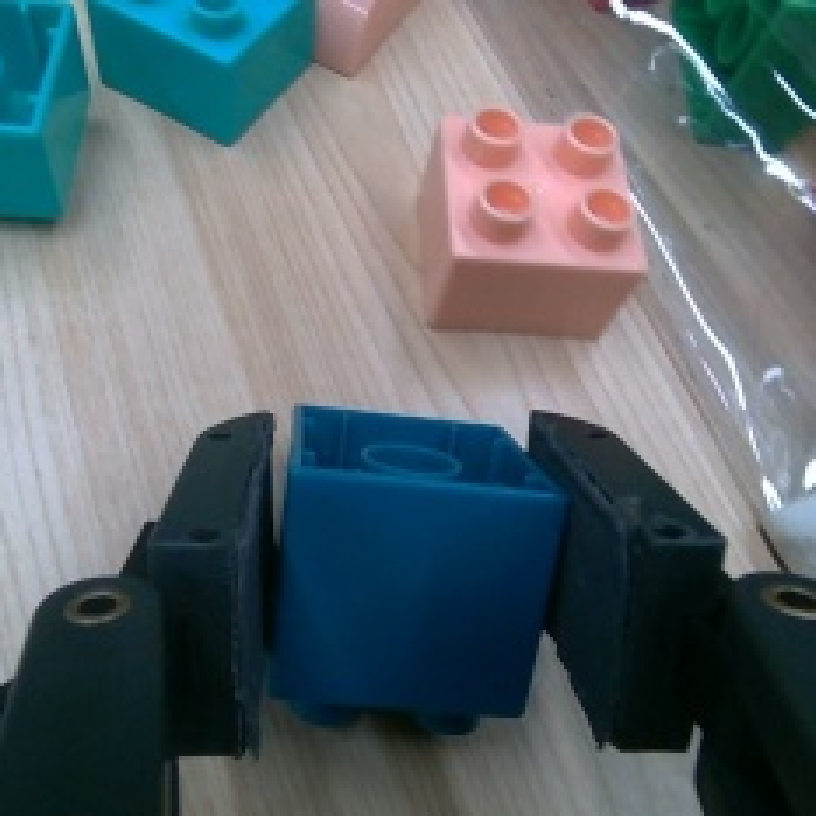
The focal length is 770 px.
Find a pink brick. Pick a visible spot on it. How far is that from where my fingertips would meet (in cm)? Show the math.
Where the fingertips would meet: pixel (395, 465), depth: about 11.2 cm
Pink brick: pixel (530, 232), depth: about 11.9 cm
Forward = object depth - fingertip depth = 11.9 - 11.2 = 0.7 cm
Right of the fingertips: about 2.2 cm
Down from the fingertips: about -3.6 cm
Straight-line distance = sqrt(forward^2 + right^2 + down^2) = sqrt(0.7^2 + 2.2^2 + (-3.6)^2) = 4.3 cm
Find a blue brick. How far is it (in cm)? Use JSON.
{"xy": [197, 57], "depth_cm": 13.2}
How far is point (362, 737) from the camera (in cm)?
10.1
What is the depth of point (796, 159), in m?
0.158
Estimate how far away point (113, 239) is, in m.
0.134
